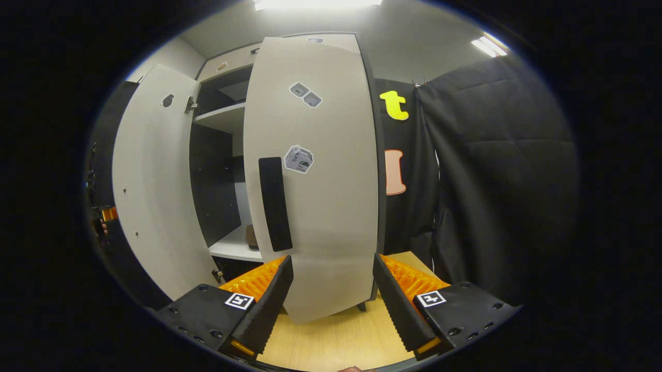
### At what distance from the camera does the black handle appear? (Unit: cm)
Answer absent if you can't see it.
24.1 cm

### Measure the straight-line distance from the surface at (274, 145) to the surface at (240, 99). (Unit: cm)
52.3 cm

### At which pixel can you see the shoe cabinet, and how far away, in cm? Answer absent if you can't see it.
(227, 119), 41.0 cm

